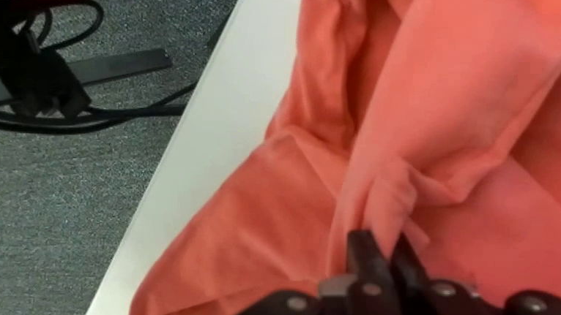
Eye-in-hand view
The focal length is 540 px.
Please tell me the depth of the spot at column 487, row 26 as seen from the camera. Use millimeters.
About 180 millimeters
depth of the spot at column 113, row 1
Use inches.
About 47.1 inches
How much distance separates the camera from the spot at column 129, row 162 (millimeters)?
About 1294 millimeters
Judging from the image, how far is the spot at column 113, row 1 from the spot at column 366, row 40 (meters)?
About 1.084 meters
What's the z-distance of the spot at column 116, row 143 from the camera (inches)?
About 50.9 inches
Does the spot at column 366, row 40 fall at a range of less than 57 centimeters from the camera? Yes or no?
Yes
